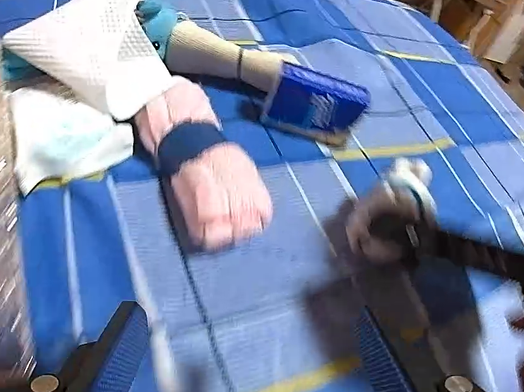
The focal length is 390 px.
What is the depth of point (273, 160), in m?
0.292
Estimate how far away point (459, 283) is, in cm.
26.5
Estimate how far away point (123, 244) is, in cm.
21.1
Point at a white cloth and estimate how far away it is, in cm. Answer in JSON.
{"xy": [92, 42], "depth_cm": 21.9}
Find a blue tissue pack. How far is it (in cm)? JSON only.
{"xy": [316, 104], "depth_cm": 28.5}
